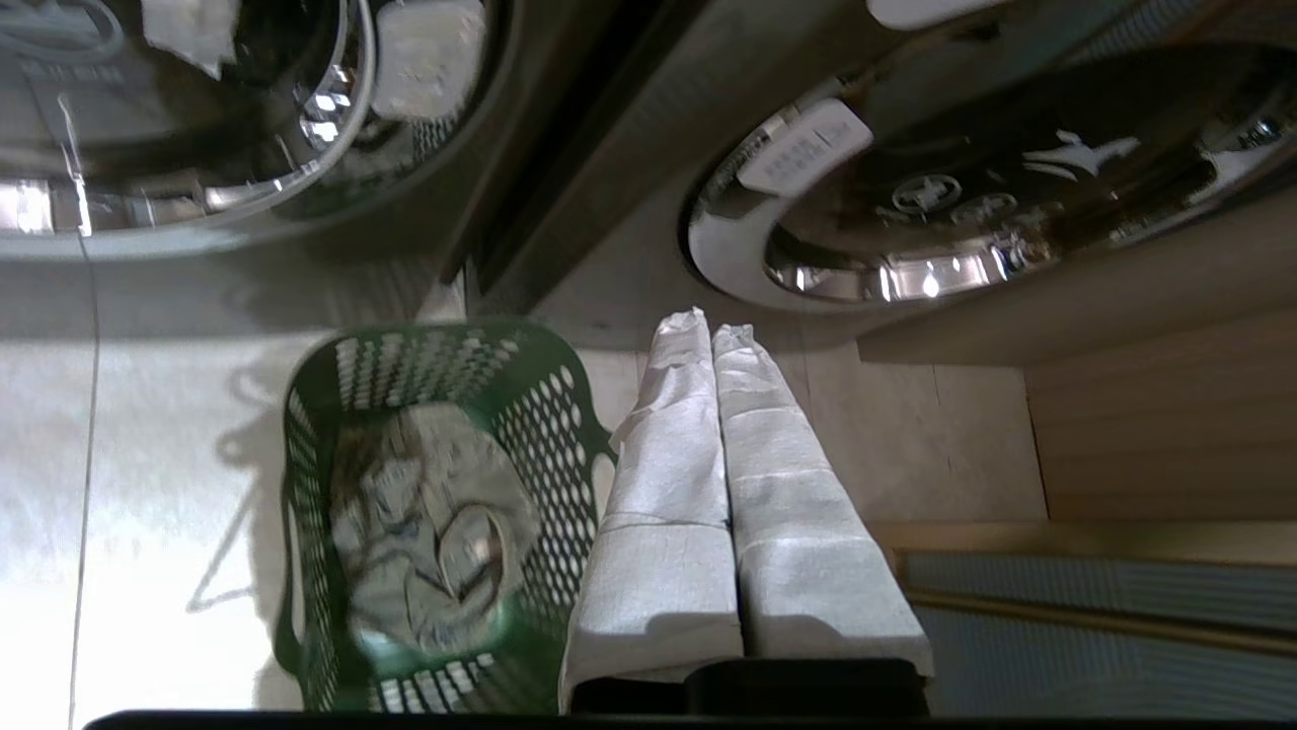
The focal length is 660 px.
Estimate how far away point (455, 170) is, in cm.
50.6
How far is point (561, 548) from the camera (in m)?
0.709
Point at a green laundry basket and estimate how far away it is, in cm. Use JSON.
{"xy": [498, 366], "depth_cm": 73.8}
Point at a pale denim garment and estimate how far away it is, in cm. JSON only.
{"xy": [434, 510], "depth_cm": 78.5}
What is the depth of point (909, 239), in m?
0.718
